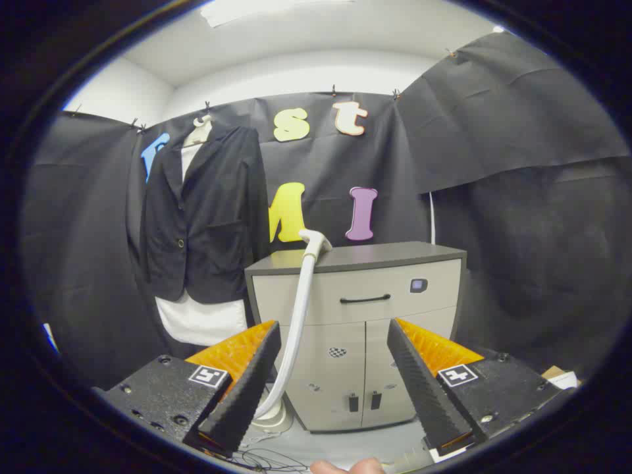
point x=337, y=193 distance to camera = 40 inches
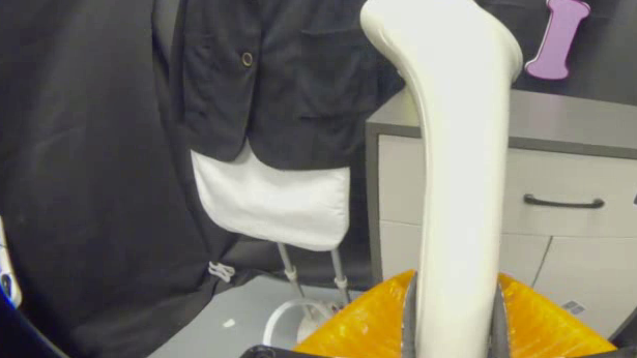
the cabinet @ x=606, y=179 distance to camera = 12 inches
